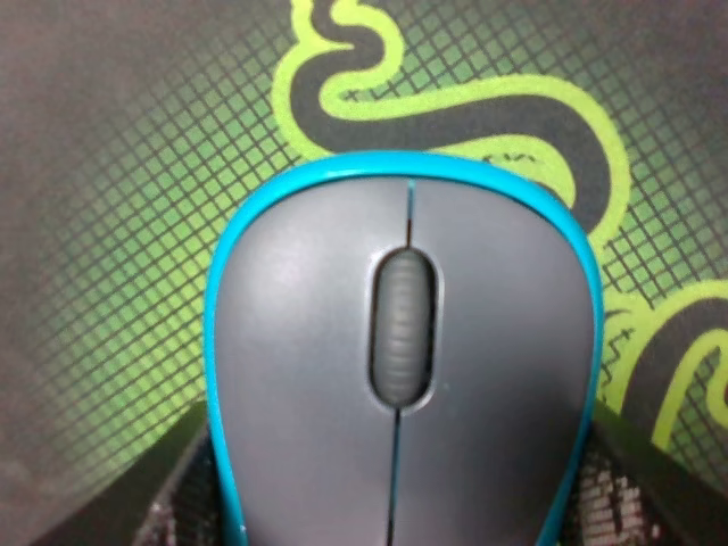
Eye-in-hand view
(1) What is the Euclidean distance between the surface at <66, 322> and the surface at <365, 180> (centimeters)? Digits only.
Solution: 9.1
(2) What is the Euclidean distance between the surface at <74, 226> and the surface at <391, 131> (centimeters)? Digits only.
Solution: 7.1
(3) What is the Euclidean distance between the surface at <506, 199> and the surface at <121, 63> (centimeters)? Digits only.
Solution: 8.9
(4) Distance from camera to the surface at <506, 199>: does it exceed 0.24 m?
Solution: nope
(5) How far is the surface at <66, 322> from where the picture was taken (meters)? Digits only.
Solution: 0.154
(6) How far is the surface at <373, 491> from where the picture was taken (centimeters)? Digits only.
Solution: 9.7
